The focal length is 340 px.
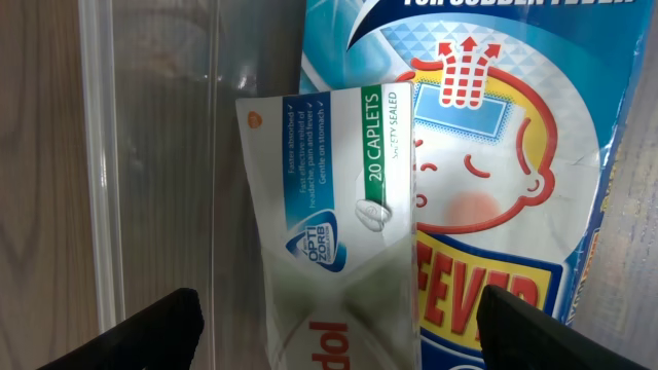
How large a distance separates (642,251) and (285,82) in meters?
0.159

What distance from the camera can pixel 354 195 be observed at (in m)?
0.110

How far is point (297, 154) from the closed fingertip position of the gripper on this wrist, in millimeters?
48

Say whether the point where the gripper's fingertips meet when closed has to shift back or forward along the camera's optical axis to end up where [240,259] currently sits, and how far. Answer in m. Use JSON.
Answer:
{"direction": "forward", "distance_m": 0.087}

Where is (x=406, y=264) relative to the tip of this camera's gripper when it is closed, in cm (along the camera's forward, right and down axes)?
(1.7, 2.6, -0.7)

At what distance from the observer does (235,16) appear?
0.526 ft

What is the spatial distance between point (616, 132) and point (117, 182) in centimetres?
24.0

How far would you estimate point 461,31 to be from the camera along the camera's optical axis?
0.102 metres

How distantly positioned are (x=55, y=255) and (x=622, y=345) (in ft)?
1.072

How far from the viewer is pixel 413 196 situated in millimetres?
111

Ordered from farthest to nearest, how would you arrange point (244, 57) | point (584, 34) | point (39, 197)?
point (39, 197), point (244, 57), point (584, 34)

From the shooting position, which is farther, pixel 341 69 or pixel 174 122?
pixel 174 122

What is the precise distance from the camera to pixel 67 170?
215mm

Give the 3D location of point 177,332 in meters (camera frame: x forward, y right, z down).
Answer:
(0.088, -0.041, 0.039)

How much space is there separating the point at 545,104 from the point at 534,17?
2.5 cm

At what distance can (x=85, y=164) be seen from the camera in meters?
0.209

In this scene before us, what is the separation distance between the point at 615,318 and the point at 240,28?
20.3cm

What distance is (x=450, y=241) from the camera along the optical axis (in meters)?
0.113

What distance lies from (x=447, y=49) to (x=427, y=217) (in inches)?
2.14

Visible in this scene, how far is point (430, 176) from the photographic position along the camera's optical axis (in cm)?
11.1

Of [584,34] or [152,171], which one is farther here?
[152,171]

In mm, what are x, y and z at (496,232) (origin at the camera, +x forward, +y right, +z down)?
(109, 54, 15)

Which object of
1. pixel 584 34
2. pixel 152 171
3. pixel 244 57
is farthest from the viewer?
pixel 152 171

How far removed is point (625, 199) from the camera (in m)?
0.122

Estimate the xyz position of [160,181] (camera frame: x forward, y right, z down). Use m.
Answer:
(0.191, -0.098, -0.003)

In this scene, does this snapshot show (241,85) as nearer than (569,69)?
No

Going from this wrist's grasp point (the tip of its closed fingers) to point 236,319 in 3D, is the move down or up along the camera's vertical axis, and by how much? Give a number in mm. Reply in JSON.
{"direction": "down", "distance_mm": 42}
